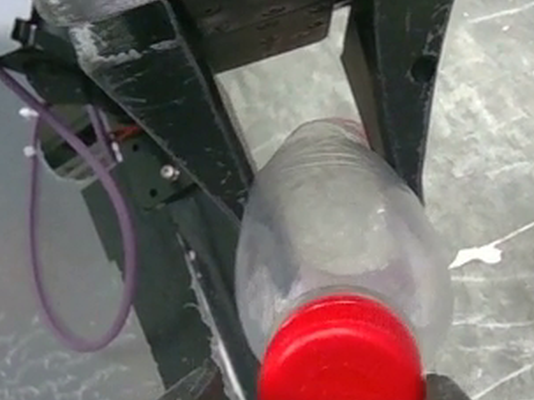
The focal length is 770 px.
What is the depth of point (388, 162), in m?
0.218
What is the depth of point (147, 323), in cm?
56.8
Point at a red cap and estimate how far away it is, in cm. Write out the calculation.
Pixel: (342, 365)
Edge pixels: (259, 382), (422, 382)
Size in the image = 422 − 259 = 163 px
Physical size ≈ 3.0 cm
Depth = focal length × physical size ÷ size in the image = 770 × 3.0 ÷ 163 = 14.2 cm
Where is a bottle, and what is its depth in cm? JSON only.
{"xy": [342, 261], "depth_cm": 17.4}
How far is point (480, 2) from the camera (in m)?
0.510
